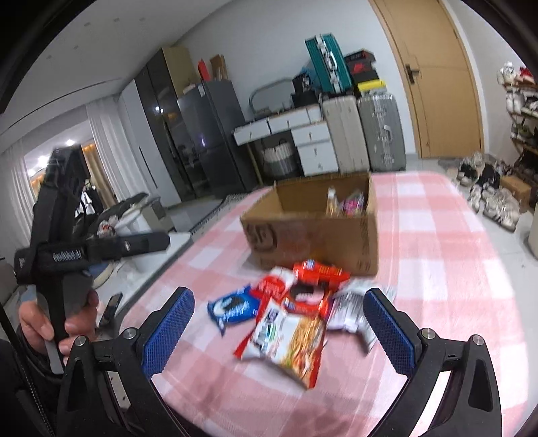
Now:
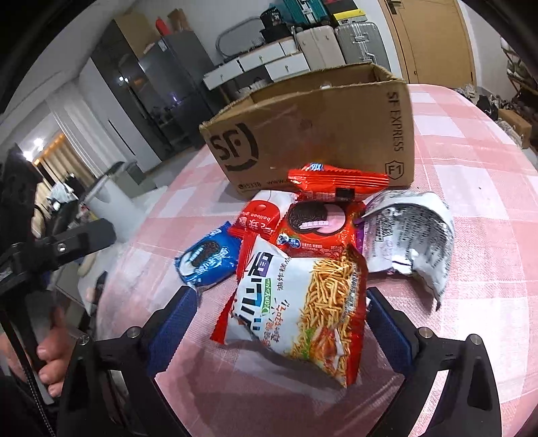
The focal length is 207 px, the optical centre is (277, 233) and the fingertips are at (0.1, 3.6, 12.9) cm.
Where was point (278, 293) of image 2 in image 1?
[279, 332]
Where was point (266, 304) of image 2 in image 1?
[272, 336]
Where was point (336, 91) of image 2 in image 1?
[329, 220]
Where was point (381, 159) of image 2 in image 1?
[354, 258]
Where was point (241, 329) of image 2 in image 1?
[254, 349]
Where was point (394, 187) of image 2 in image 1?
[362, 275]
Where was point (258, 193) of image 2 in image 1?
[273, 268]
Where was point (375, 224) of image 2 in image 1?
[339, 300]
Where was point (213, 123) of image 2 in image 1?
[249, 216]
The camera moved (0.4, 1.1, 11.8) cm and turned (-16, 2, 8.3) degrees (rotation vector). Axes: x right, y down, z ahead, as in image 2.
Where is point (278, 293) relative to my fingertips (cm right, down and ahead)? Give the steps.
Match in image 1: (279, 332)
Lens distortion: too large to triangulate
Depth ~ 11.8 cm
Right of the camera ~ 0.1 cm
Down from the camera ~ 3.6 cm
Offset = (right, down, depth) - fingertips = (0.1, 3.6, 11.8) - (0.1, 3.6, 12.9) = (0.0, 0.0, -1.1) cm
Would the fingertips close on that exact spot? yes
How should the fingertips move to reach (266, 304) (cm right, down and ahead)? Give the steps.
Match in image 1: (272, 336)
Lens distortion: too large to triangulate
Depth ~ 11.8 cm
Right of the camera ~ -0.7 cm
Down from the camera ~ 4.2 cm
Offset = (right, down, depth) - fingertips = (-0.7, 4.2, 11.8) - (0.1, 3.6, 12.9) = (-0.8, 0.6, -1.1) cm
Would the fingertips close on that exact spot? yes
